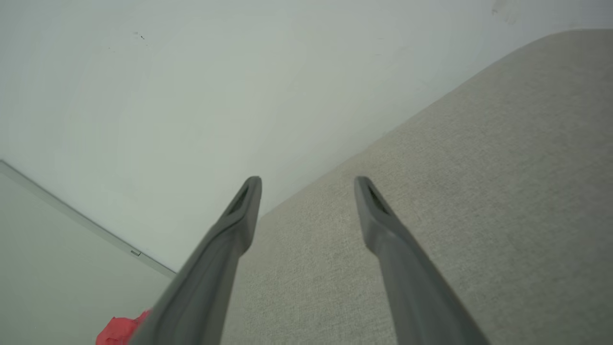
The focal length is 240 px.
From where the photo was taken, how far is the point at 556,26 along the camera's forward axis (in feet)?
1.547

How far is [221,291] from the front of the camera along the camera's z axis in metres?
0.067

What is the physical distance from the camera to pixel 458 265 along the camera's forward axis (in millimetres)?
191

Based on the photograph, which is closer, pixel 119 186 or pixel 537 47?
pixel 537 47

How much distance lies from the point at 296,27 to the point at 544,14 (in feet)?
1.773

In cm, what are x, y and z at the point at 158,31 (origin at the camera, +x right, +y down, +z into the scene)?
(-35.2, -33.4, 54.7)

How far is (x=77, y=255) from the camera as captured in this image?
0.808 metres

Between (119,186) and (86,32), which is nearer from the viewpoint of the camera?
(86,32)

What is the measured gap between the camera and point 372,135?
63.8 centimetres

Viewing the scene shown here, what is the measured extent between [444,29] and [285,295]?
61.2 centimetres

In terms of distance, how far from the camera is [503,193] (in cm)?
20.6

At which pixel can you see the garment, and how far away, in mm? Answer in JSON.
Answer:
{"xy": [119, 328], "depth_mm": 472}

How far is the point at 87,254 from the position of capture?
0.835m

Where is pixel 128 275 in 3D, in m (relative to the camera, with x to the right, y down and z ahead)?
(-0.704, 0.421, 0.903)

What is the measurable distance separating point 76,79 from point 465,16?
999mm

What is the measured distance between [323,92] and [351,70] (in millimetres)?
85

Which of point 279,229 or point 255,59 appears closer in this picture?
point 279,229

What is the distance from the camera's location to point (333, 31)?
521 mm
